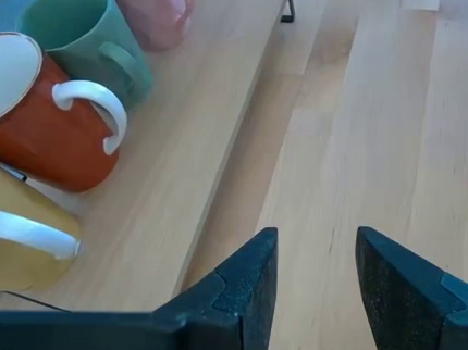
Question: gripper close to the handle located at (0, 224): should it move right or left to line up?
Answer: left

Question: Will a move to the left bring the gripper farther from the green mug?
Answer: No

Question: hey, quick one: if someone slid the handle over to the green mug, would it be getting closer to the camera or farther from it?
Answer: farther

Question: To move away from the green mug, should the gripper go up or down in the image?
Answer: down

